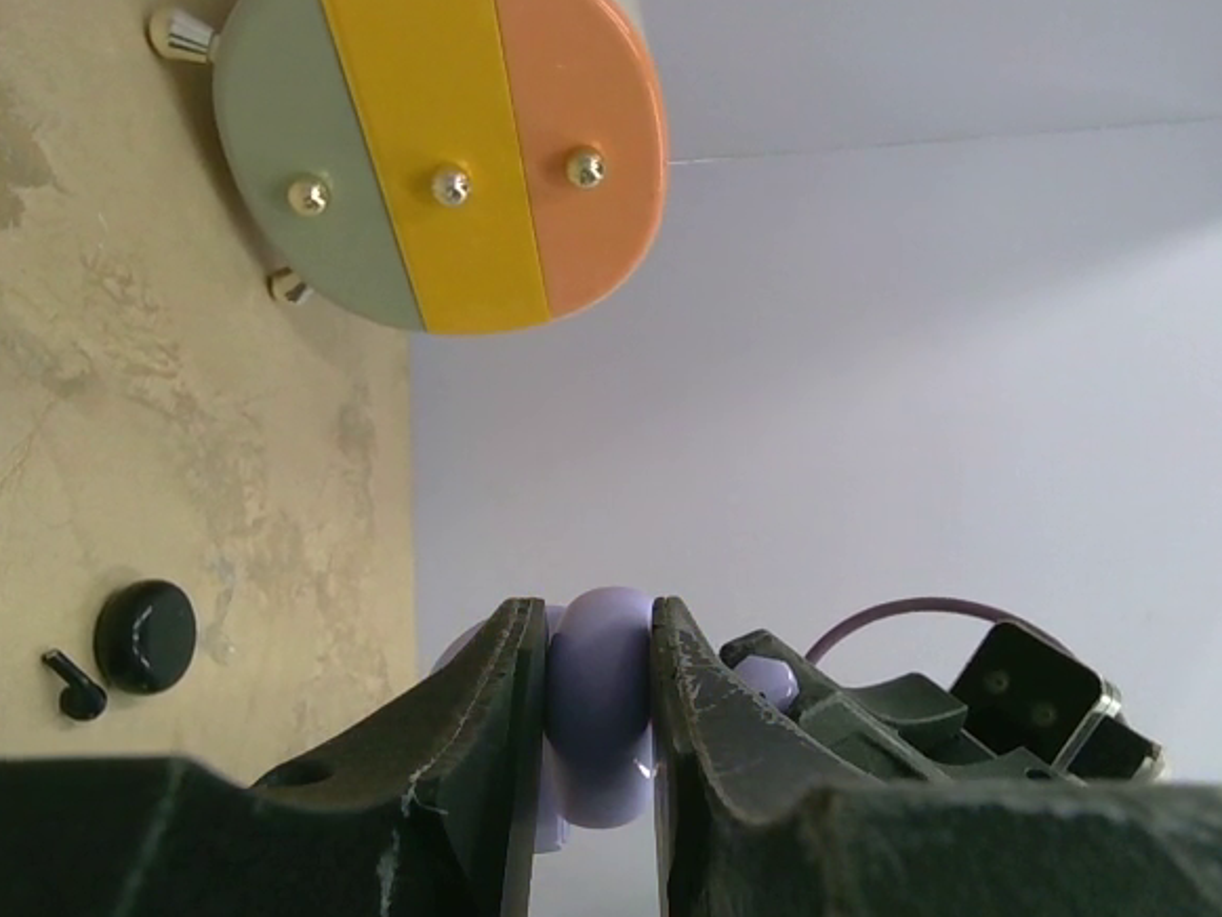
Would you mind estimating how wide the black round puck is? Give it in millimeters.
=> 42
The black round puck — depth? Give it in millimeters.
=> 340
